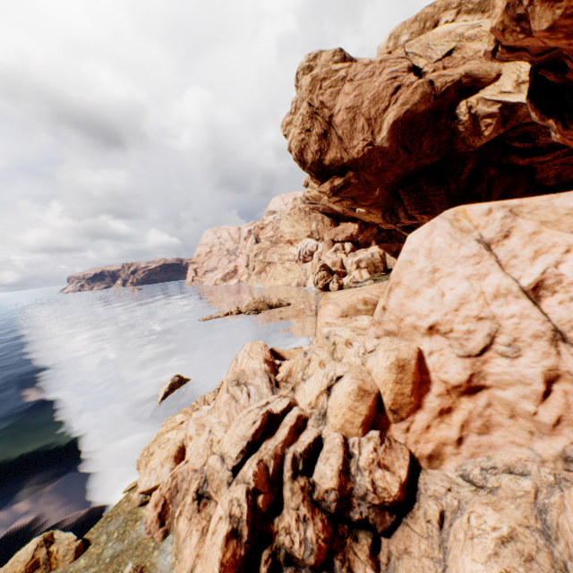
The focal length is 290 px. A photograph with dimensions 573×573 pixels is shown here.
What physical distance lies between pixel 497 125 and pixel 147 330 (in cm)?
5369

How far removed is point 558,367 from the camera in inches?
302

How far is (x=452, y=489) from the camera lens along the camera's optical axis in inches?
303

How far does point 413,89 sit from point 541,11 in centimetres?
2622

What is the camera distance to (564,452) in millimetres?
7527

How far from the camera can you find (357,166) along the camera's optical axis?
3622 centimetres

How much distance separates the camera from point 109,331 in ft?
165

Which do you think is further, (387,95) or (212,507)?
(387,95)

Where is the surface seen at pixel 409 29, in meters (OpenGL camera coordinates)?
(16.49, 34.36, -38.38)

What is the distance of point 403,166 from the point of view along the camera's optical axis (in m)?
35.8

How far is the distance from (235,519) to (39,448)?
695 inches

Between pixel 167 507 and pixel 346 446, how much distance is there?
688 cm

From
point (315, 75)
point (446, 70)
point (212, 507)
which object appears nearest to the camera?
point (212, 507)

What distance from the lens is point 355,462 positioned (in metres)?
8.16

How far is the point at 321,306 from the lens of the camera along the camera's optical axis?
14.0 metres

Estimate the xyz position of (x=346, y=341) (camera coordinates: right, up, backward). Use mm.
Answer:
(2251, -2051, -10672)

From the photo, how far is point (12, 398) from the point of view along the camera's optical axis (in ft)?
84.2

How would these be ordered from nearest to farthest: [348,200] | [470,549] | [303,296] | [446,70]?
1. [470,549]
2. [446,70]
3. [348,200]
4. [303,296]

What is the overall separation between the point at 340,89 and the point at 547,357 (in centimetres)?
3687

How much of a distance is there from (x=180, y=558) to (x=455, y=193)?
42736 mm

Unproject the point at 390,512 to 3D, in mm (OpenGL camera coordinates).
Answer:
(2868, -6217, -7879)

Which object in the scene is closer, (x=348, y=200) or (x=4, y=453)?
(x=4, y=453)
